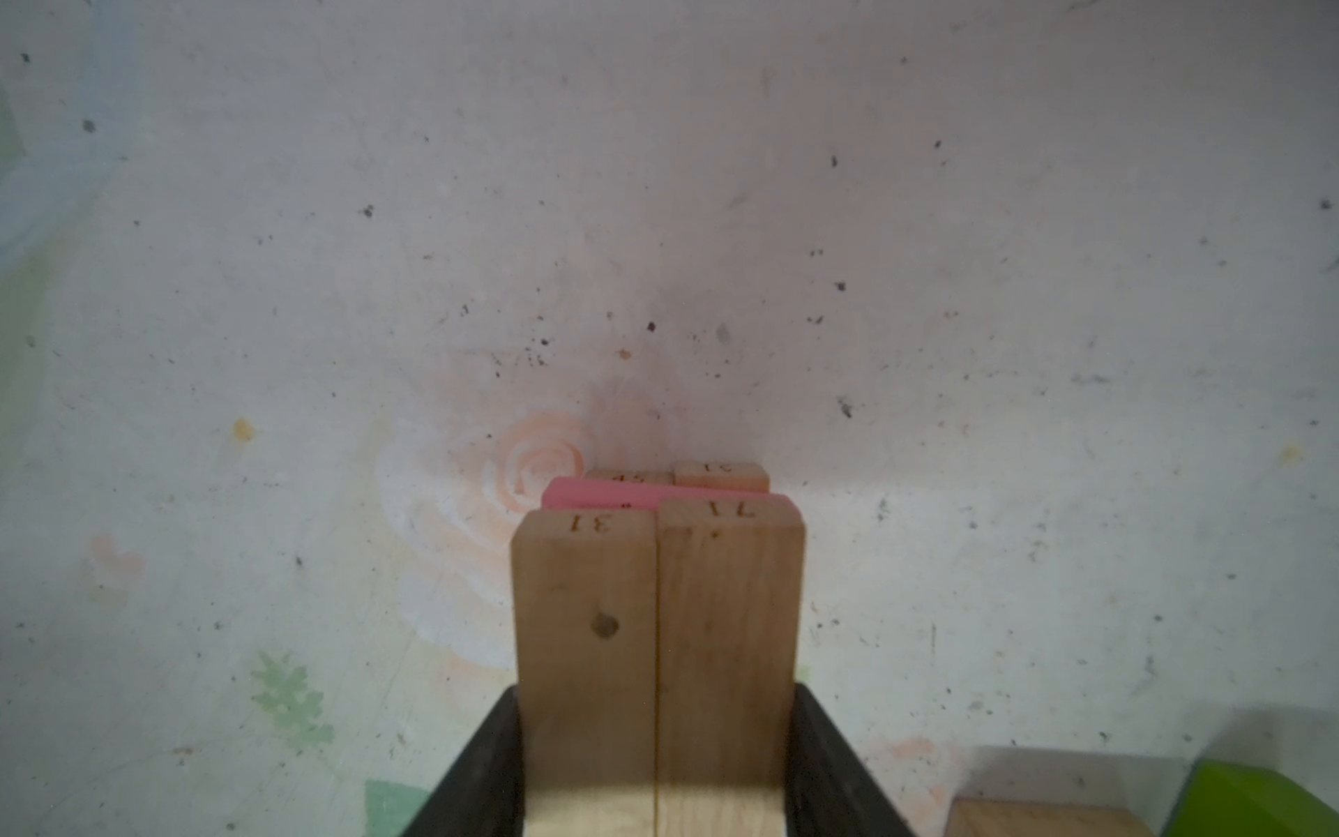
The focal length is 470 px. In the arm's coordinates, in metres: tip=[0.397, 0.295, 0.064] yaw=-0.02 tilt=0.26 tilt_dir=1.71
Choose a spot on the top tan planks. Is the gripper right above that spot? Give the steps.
Top tan planks: pixel (656, 616)
Going straight down, the gripper lands at: (650, 713)
Gap right in the image ≈ 0.001 m
Gap up in the image ≈ 0.025 m
Image right, in the arm's axes = (cos(yaw), sin(yaw)) = (cos(-0.02), sin(-0.02)) = (1.000, -0.020)
Image up, in the arm's axes = (-sin(yaw), cos(yaw)) = (0.020, 1.000)
Move = gap right × image right + gap up × image up = 0.001 × (1.000, -0.020) + 0.025 × (0.020, 1.000) = (0.002, 0.025) m
Target = tip + move = (0.397, 0.295) + (0.002, 0.025) = (0.399, 0.320) m
Length of the move = √(0.002² + 0.025²) = 0.025 m
Lined up (within 0.02 m)? 0.025 ≥ 0.02, so no
